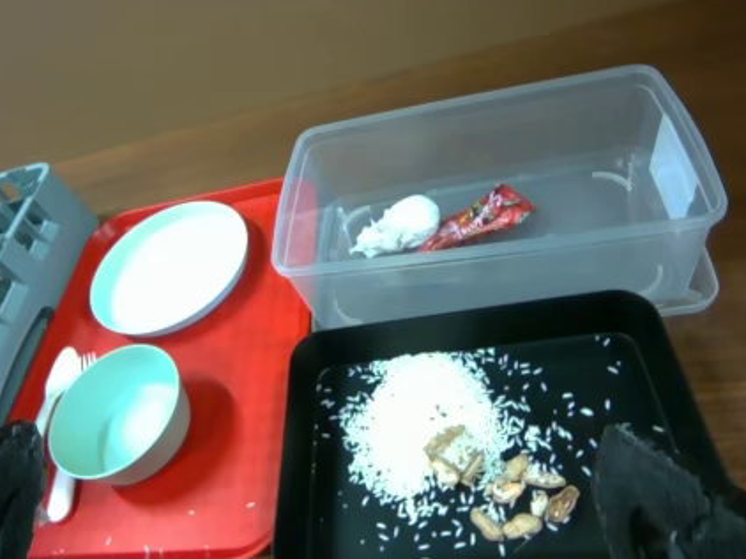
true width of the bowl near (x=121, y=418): 116 mm
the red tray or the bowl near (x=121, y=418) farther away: the bowl
